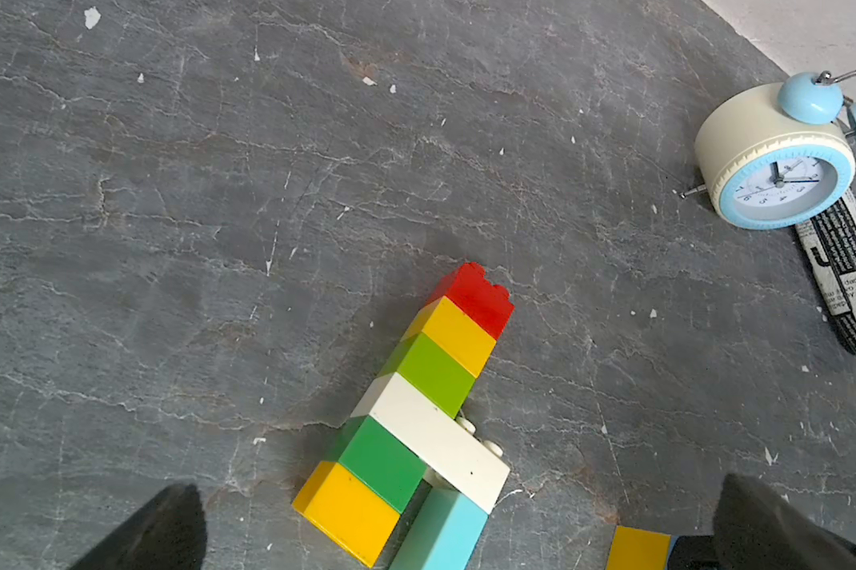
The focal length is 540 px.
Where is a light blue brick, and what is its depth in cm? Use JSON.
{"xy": [434, 554], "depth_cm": 20.5}
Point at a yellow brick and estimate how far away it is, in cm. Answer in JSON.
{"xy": [338, 504], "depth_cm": 19.7}
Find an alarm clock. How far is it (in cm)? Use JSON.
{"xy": [775, 145], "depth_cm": 32.0}
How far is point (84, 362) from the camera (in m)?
0.204
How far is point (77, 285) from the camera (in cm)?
21.1
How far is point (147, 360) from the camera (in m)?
0.213
